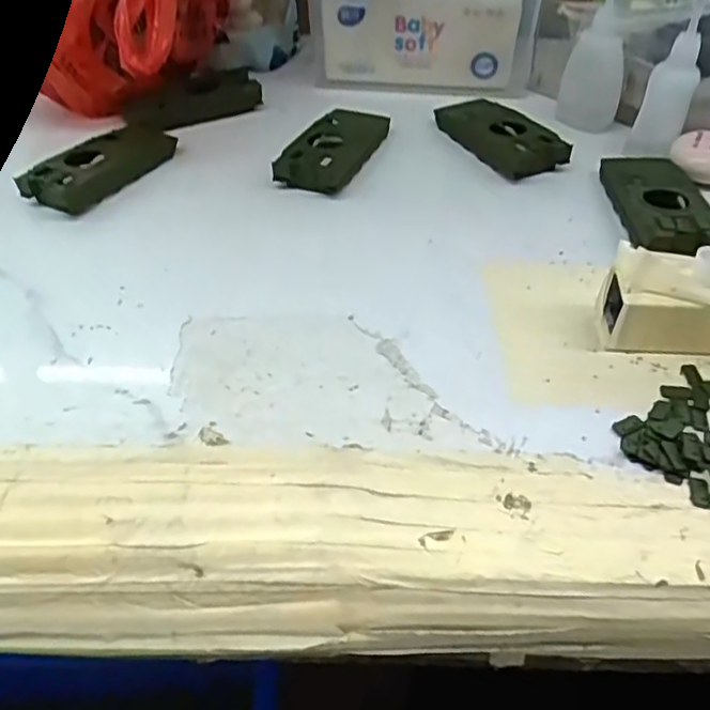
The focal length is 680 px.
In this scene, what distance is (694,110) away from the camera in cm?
46.3

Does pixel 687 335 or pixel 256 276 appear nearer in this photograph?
pixel 687 335

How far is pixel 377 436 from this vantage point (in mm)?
303

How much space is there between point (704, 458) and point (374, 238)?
0.685ft

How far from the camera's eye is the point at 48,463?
0.292 m

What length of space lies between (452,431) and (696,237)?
0.628ft

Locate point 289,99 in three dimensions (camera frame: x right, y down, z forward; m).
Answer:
(-0.053, -0.204, 0.544)

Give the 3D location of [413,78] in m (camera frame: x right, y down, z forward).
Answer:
(0.047, -0.223, 0.548)

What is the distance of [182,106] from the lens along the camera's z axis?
518 mm

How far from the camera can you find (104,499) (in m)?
0.272

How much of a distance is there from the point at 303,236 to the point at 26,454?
0.642 ft

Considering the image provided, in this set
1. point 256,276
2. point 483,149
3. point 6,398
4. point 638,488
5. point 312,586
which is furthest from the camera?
point 483,149

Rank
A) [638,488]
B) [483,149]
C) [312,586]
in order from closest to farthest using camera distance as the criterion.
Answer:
[312,586], [638,488], [483,149]

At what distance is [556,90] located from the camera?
53.1cm

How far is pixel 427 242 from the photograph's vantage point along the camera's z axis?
40.1 cm

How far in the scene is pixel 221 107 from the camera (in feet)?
1.751

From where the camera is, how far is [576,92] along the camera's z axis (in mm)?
526

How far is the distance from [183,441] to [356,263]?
14.4 centimetres

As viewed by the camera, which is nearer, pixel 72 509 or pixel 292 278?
pixel 72 509

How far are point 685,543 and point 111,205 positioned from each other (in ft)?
1.235

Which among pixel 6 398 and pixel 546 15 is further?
pixel 546 15

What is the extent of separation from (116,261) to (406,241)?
17.1 centimetres

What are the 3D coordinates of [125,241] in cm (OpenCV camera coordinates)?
(-13.9, -6.9, 41.2)
